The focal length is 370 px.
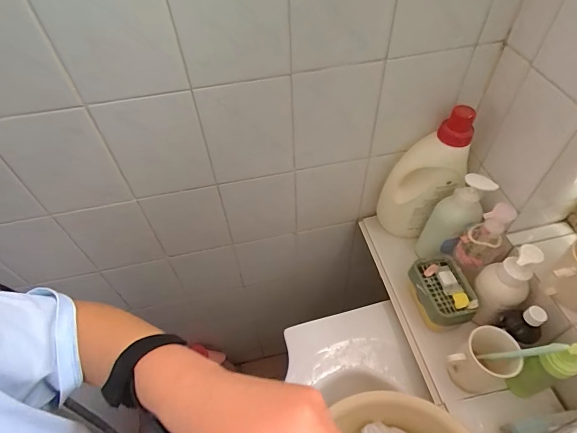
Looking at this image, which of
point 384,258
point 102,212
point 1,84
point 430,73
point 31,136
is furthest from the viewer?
point 384,258

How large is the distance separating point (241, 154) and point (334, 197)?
0.228 metres

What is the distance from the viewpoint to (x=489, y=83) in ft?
2.029

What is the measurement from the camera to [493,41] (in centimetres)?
57.5

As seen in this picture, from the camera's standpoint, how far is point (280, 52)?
531mm

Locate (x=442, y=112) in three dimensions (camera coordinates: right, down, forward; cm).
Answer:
(27.5, -18.6, 65.2)

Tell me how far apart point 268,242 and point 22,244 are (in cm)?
48.9

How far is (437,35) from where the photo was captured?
550mm

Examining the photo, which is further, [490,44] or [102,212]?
[102,212]

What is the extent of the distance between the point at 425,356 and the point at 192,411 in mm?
670

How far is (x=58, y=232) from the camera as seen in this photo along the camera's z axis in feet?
2.275

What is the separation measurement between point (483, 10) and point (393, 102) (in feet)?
0.576

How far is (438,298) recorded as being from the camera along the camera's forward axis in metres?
0.649

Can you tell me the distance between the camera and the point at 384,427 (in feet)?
2.030

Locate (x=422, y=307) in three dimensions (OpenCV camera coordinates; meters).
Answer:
(0.240, 0.164, 0.657)

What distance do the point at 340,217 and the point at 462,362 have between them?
1.232 ft

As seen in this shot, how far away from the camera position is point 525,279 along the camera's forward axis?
582mm

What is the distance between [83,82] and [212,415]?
1.572ft

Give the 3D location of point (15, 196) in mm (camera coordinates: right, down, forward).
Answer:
(-455, -34, 611)

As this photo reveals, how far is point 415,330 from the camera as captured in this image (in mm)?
786

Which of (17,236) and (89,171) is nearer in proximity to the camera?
(89,171)

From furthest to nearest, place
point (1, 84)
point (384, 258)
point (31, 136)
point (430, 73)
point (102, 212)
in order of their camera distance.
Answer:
point (384, 258) → point (102, 212) → point (430, 73) → point (31, 136) → point (1, 84)
